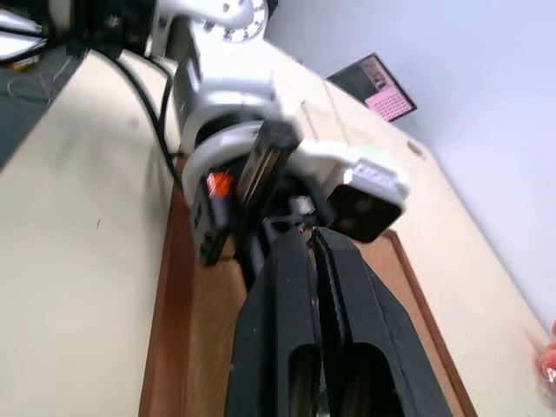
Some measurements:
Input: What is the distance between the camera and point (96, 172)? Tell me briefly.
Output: Around 22.8 centimetres.
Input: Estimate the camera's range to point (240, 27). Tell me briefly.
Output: I'd estimate 20.1 centimetres.
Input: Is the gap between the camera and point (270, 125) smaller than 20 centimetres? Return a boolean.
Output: true
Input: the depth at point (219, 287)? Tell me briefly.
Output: I'd estimate 21.9 centimetres.
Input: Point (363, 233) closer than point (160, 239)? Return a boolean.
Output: true
